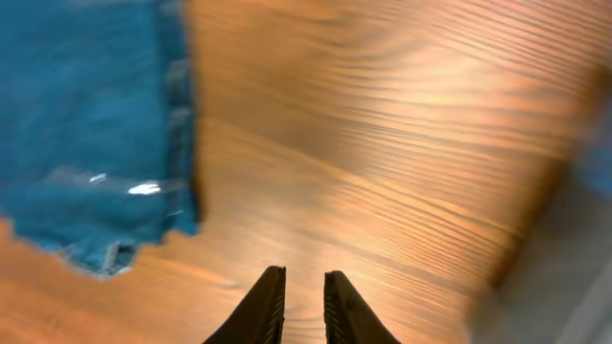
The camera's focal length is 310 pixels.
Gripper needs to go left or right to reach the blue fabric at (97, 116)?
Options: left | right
left
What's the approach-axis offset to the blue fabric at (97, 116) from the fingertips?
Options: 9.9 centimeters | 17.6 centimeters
17.6 centimeters
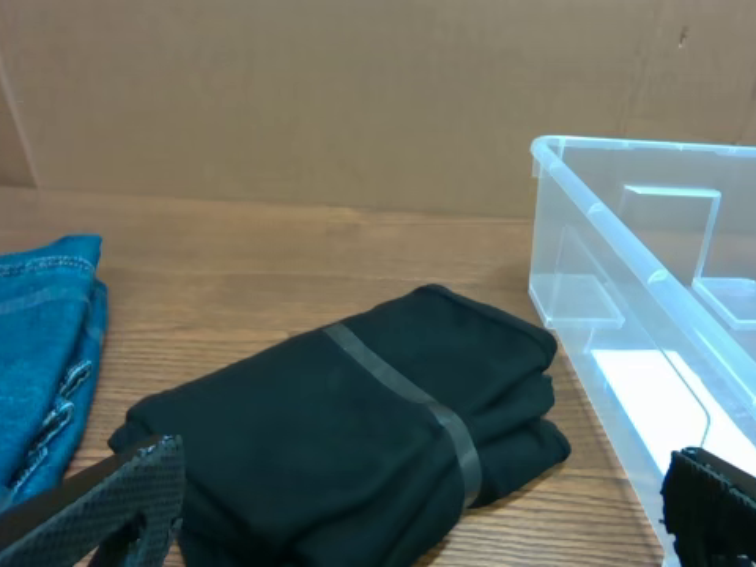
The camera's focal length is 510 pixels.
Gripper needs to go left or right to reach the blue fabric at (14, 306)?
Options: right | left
left
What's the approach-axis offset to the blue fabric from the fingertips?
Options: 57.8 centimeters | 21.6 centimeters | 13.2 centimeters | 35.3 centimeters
21.6 centimeters
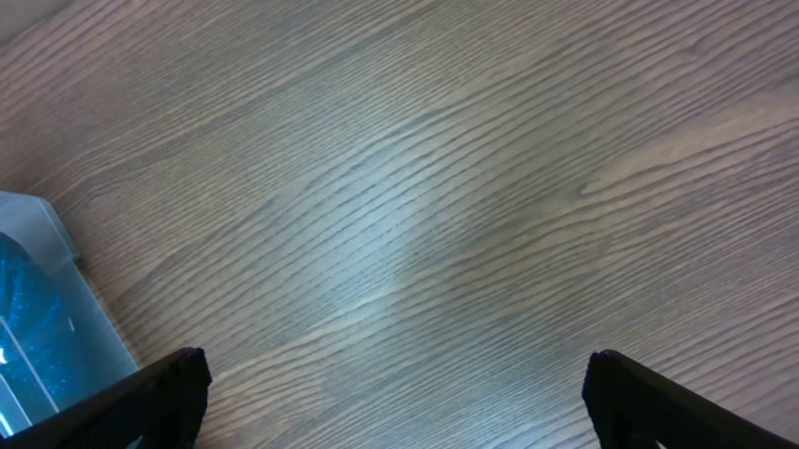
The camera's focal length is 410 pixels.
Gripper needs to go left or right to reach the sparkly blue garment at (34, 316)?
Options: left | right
left
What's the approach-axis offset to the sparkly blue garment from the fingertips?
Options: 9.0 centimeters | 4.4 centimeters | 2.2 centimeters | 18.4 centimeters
18.4 centimeters
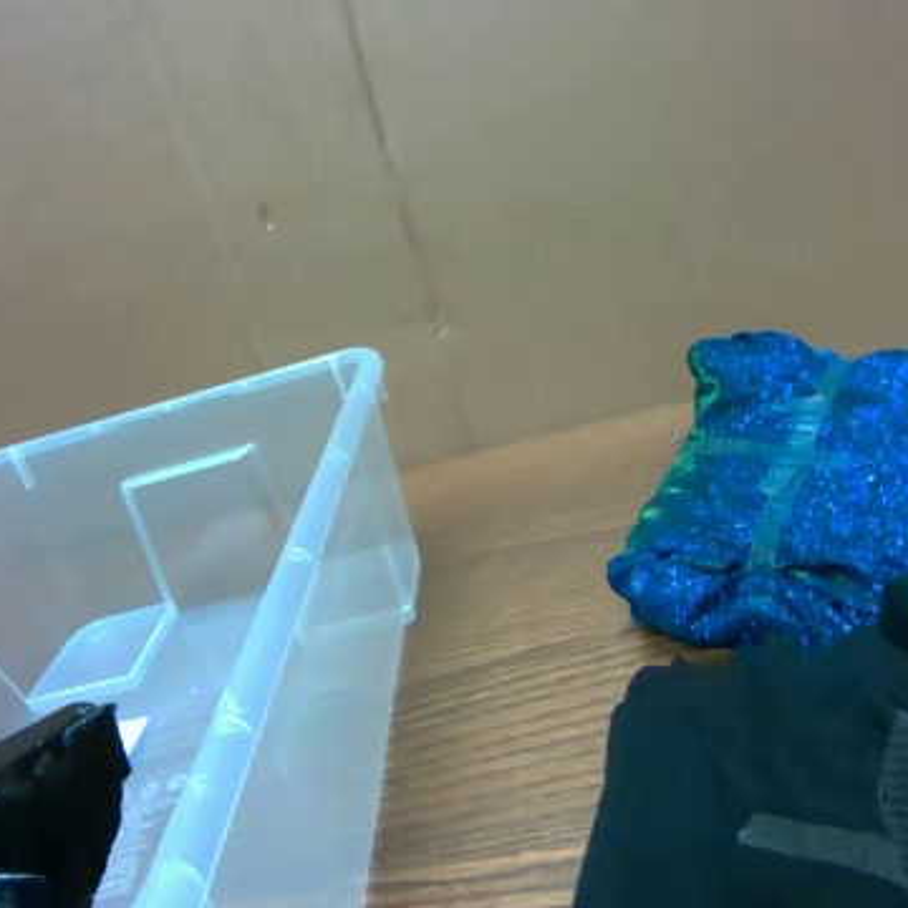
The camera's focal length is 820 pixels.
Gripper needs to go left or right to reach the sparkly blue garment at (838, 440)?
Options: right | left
right
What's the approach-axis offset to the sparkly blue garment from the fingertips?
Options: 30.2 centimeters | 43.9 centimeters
30.2 centimeters
